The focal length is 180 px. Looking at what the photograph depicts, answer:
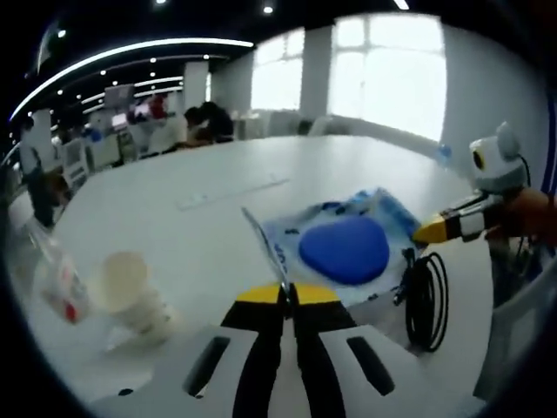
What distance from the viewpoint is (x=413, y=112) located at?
1.621 m

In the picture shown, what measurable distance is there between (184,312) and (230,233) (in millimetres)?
149

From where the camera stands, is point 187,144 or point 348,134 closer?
point 187,144

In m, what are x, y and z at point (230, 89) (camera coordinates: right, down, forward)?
(-1.597, -3.312, 4.387)

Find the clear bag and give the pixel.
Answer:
(383, 209)

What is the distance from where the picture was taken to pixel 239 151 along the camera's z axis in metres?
0.755

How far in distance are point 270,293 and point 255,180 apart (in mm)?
409

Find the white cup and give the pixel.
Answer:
(130, 287)

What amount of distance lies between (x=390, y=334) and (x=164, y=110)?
6042mm

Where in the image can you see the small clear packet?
(61, 279)

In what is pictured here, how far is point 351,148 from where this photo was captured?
3.330 ft

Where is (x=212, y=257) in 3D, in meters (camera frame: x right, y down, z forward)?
(-0.102, 0.073, 0.236)

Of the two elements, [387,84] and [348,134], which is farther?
[348,134]

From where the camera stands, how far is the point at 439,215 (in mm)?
164

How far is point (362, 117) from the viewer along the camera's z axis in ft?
7.205

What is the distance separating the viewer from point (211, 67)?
14.277ft

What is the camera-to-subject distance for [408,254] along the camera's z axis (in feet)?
0.556

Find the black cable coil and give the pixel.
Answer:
(426, 300)

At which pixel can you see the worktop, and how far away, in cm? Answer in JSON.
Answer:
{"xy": [218, 174], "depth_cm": 51.0}

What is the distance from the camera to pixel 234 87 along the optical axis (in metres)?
4.224

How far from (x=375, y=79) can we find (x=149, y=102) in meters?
5.611

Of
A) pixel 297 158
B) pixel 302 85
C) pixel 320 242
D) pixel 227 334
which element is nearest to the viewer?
pixel 227 334
